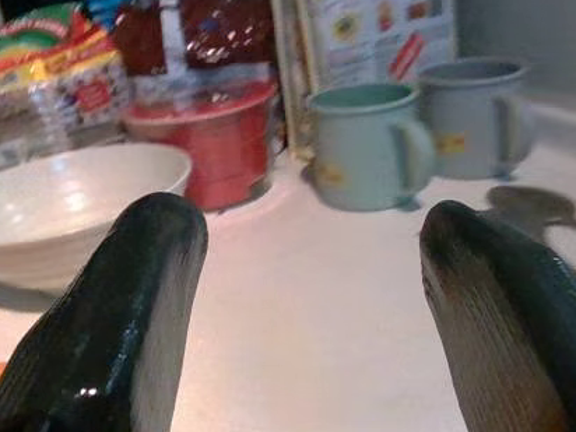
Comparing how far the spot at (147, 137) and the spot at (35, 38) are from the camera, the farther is the spot at (35, 38).
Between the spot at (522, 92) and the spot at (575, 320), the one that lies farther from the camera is the spot at (522, 92).
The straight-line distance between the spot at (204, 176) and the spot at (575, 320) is 0.383 m.
